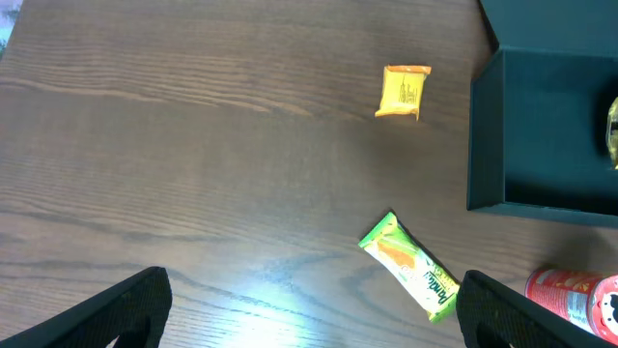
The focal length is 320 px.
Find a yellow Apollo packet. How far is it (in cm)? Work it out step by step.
Pixel: (404, 76)
Endpoints: (398, 114), (408, 65)
Apparent span = √((408 - 398)² + (114 - 65)²) = 50 px
True span ≈ 6.7 cm
Depth = focal length · true span / apparent span = 320 · 6.7 / 50 = 42.9 cm
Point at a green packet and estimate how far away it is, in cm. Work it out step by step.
Pixel: (430, 284)
Endpoints: (400, 282), (428, 255)
Apparent span = √((428 - 400)² + (282 - 255)²) = 39 px
True span ≈ 4.6 cm
Depth = focal length · true span / apparent span = 320 · 4.6 / 39 = 37.7 cm
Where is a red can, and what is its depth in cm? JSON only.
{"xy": [577, 294], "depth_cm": 29.7}
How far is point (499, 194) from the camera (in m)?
0.320
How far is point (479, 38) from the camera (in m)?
0.447
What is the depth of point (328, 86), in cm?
44.8
